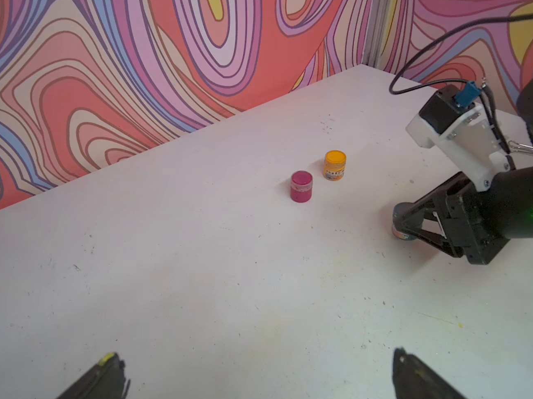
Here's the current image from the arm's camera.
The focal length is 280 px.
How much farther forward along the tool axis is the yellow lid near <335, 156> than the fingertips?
Approx. 36.9 cm.

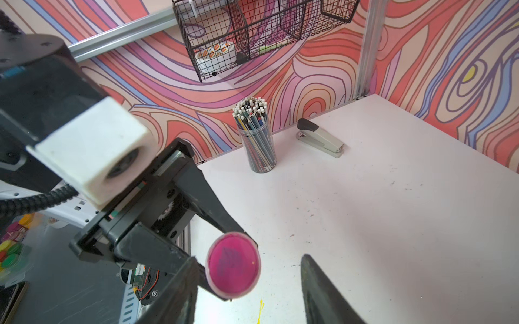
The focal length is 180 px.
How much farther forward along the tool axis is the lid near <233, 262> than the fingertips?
Approx. 0.8 cm.

